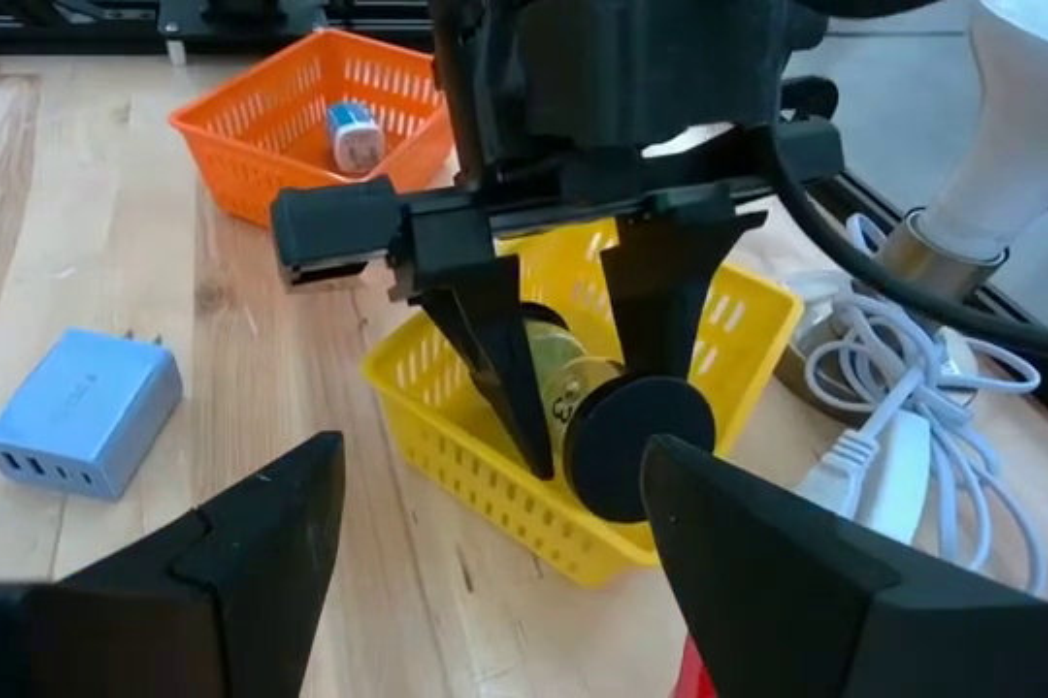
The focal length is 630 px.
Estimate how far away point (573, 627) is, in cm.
21.4
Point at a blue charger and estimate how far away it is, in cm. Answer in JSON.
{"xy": [82, 412], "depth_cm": 22.3}
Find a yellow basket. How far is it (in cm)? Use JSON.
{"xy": [536, 524], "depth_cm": 20.8}
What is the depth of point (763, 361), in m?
0.23
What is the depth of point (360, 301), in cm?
31.5
